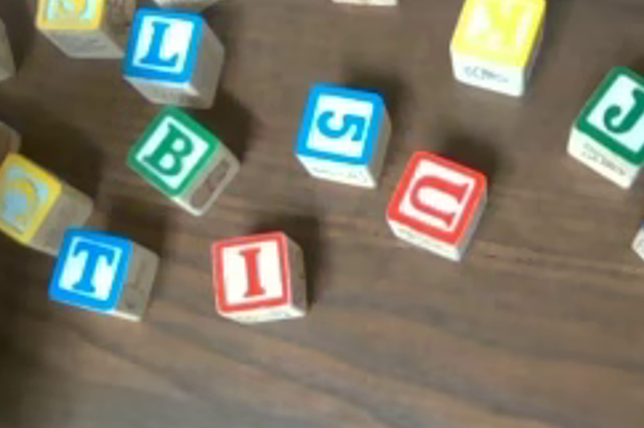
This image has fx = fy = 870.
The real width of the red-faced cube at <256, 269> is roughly 3 centimetres.
